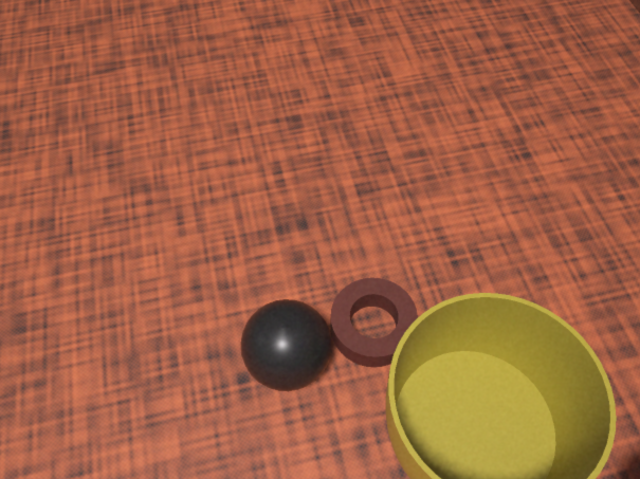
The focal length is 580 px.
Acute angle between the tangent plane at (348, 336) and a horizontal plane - 0 deg
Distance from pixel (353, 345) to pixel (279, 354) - 5.8 cm
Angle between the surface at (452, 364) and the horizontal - 0 deg
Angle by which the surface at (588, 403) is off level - 88 deg
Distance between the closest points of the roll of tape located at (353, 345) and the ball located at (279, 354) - 0.6 cm
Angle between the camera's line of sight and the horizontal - 57 deg
